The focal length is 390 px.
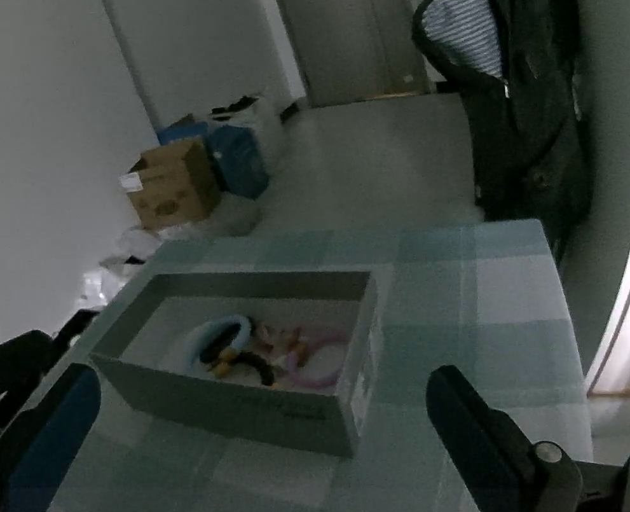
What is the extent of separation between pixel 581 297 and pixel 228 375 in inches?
18.75

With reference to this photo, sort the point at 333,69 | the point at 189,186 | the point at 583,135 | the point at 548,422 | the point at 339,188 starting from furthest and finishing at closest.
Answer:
the point at 333,69 → the point at 339,188 → the point at 189,186 → the point at 583,135 → the point at 548,422

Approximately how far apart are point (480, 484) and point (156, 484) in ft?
0.654

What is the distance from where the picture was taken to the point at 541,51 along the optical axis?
13.33 inches

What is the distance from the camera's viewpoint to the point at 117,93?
43.43 inches

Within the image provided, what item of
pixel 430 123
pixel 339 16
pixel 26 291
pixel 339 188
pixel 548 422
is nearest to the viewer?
pixel 548 422

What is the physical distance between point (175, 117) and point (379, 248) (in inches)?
52.47

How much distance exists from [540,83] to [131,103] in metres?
1.235

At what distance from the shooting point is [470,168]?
126.2cm

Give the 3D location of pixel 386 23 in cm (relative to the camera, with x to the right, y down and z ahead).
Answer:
(44.8, -132.0, 195.8)

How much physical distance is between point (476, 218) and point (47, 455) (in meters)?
1.092

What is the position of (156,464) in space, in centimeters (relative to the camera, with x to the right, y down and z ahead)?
(-9.5, 13.2, 20.7)

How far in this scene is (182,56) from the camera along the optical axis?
4.641ft

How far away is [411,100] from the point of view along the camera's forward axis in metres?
2.104

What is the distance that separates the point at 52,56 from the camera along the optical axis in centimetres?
84.9

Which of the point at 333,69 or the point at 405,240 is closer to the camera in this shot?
the point at 405,240

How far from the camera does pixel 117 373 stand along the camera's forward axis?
21.8 centimetres

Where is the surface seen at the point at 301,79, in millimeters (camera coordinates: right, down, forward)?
(-61, -1117, 2320)

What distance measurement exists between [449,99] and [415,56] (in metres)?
0.333

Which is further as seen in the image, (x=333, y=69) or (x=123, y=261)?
(x=333, y=69)

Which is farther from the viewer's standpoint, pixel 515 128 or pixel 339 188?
pixel 339 188

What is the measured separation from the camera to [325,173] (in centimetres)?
150.9

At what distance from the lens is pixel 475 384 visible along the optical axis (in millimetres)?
211
